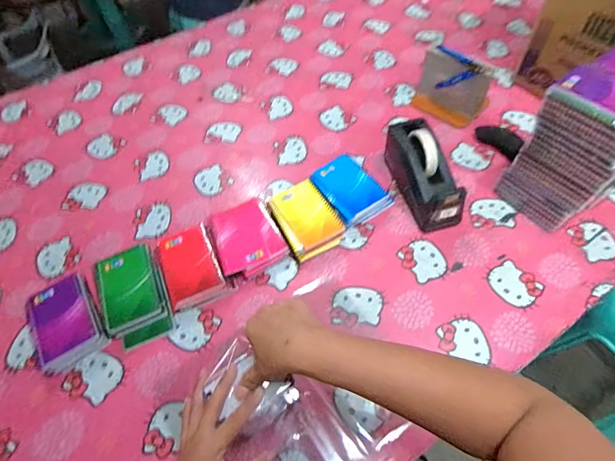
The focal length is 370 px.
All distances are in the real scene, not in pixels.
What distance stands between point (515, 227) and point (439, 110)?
33.6 cm

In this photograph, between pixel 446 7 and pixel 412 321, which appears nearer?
pixel 412 321

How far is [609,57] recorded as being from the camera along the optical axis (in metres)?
0.57

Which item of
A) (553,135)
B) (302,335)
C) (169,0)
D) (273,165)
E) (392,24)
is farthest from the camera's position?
(169,0)

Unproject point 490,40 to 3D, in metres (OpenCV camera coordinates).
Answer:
(0.502, -0.522, 0.995)

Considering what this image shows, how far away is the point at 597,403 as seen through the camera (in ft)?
3.83

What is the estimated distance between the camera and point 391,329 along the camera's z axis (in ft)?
1.91

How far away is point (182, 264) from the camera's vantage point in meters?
0.63

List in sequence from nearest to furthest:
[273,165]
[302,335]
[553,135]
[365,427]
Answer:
1. [302,335]
2. [365,427]
3. [553,135]
4. [273,165]

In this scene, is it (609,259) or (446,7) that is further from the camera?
(446,7)

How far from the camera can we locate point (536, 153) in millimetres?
609

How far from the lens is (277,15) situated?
1.17 m

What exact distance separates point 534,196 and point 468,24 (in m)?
0.66

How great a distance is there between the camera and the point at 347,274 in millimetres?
643

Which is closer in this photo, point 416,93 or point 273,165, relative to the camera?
point 273,165

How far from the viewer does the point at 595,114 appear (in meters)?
0.50

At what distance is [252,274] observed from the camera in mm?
637

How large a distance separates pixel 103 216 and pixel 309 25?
2.630 feet

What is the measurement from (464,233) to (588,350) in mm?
928

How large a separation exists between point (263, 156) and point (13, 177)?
55.3 cm

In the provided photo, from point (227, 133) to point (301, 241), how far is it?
360 mm

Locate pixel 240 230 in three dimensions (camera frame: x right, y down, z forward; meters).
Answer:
(-0.121, 0.001, 0.668)

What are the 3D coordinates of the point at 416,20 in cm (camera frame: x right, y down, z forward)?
(32.3, -61.9, 107.5)
